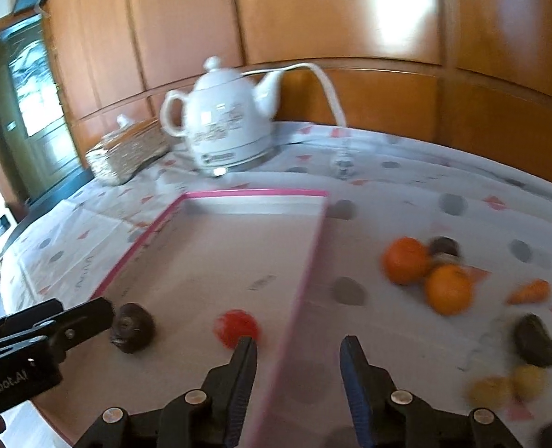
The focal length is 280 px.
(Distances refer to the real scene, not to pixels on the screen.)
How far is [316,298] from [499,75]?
1.376ft

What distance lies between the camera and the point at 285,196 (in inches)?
12.22

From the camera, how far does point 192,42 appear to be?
545mm

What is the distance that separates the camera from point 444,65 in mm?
332

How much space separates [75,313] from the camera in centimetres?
11.3

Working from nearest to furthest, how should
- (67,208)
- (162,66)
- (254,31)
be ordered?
(254,31) < (67,208) < (162,66)

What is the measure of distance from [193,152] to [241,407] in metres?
0.448

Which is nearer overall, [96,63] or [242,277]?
[242,277]

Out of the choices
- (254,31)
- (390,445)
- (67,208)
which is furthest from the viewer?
(67,208)

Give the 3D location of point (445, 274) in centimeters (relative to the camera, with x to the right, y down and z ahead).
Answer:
(12.7, 3.5, 18.3)

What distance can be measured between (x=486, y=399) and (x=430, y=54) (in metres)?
0.446

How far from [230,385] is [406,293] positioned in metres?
0.177

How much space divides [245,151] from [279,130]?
11.9 centimetres

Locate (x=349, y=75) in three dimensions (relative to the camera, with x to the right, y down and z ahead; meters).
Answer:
(0.118, -0.260, 0.428)

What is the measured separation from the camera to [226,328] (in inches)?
6.98

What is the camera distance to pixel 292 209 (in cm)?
31.3

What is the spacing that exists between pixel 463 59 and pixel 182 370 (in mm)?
514

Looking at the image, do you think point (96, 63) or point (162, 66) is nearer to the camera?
point (162, 66)

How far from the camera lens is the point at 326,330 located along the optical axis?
19.0 cm

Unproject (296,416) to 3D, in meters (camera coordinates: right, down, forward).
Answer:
(0.011, 0.115, 0.142)

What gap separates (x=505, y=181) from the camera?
338mm

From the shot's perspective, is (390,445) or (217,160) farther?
(217,160)

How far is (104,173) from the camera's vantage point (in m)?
0.546
